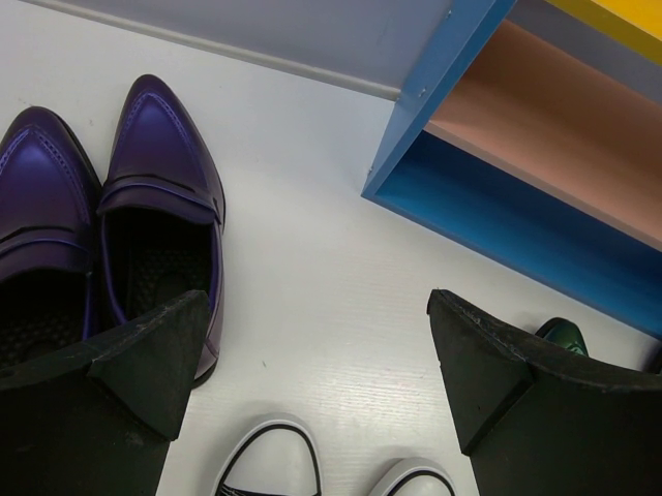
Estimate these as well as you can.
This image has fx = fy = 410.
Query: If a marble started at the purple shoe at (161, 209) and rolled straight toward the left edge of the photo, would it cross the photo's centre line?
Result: no
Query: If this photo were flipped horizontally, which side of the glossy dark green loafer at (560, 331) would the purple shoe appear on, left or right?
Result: right
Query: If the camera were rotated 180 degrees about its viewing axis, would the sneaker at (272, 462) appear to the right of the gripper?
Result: yes
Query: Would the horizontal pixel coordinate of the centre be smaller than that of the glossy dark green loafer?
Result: yes
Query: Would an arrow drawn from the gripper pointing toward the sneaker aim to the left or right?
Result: left
